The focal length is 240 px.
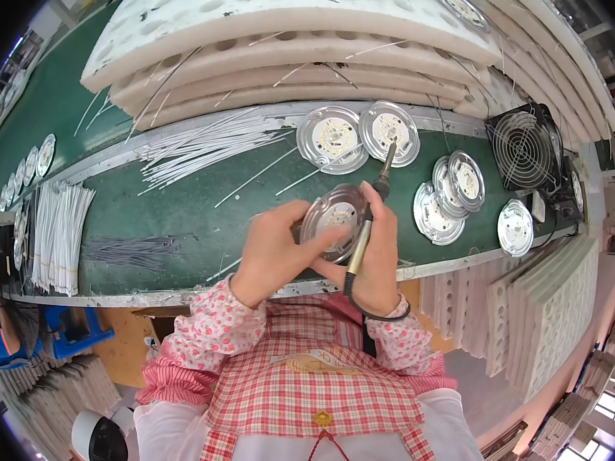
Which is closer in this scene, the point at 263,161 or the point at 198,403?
the point at 198,403

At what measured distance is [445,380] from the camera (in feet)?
0.835

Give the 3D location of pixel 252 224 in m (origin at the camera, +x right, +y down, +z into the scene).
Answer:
(-0.056, -0.006, 0.239)

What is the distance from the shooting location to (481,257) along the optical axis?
1.096 ft

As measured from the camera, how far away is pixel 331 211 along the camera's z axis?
26.7 cm

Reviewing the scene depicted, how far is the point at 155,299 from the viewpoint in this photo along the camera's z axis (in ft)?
0.961

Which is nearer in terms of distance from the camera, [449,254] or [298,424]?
[298,424]

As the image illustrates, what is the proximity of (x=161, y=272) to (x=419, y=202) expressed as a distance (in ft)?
1.314

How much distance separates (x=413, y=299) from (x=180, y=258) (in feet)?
3.842

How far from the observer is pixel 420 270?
33.1 centimetres

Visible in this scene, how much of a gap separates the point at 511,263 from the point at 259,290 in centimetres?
77.5

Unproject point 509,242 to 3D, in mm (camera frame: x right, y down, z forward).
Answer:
(393, 18, 337)

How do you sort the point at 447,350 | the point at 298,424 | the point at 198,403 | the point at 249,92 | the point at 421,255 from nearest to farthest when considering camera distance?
the point at 298,424 < the point at 198,403 < the point at 249,92 < the point at 421,255 < the point at 447,350

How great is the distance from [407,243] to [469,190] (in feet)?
0.503

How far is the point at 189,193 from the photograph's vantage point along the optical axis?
0.998ft

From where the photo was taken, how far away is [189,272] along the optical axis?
30.4 centimetres

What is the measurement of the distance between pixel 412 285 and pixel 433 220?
961 mm

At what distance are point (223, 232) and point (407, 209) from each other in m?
0.267

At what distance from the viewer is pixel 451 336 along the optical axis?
2.704ft

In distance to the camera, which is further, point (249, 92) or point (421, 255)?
point (421, 255)

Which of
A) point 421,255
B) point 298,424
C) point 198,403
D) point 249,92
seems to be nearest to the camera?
point 298,424

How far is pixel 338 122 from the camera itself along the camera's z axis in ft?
1.038

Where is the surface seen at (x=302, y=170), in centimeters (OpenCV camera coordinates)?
(-0.7, -8.2, 31.7)
